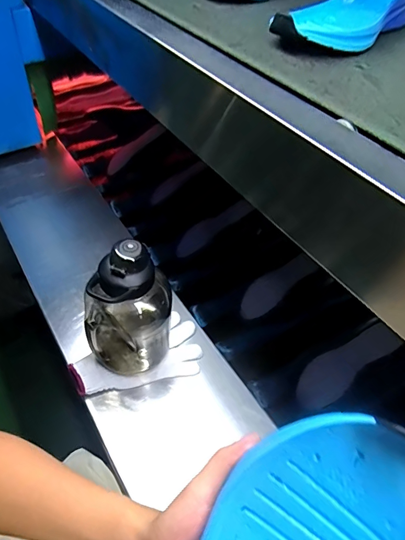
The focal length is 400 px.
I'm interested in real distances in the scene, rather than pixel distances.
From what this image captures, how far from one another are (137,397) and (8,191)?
567mm

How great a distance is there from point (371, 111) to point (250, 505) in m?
0.343

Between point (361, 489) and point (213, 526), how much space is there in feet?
0.277

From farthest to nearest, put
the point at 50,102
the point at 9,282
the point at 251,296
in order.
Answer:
the point at 9,282 → the point at 50,102 → the point at 251,296

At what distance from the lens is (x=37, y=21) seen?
0.789 meters

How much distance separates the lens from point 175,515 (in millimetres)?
227

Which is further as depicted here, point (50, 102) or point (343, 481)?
point (50, 102)

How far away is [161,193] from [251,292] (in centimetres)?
34.7

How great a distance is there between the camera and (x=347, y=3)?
530 millimetres

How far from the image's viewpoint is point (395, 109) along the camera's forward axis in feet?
1.297

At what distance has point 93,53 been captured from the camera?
2.061ft

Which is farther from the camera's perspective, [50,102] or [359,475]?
[50,102]

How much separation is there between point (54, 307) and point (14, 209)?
29.4 centimetres

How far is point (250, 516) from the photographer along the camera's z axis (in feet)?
0.739

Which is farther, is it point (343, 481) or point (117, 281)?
point (117, 281)

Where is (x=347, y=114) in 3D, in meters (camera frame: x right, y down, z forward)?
(0.126, -0.136, 0.388)

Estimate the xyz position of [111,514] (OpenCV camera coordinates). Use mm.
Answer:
(-62, 165, 248)

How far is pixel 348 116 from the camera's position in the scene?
1.265 feet

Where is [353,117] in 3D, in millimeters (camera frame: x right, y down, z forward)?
(130, -132, 384)

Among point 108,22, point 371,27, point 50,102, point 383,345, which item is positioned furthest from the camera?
point 50,102

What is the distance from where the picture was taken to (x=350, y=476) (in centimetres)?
21.2

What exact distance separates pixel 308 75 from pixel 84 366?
0.482 meters

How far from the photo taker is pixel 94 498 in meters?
0.258
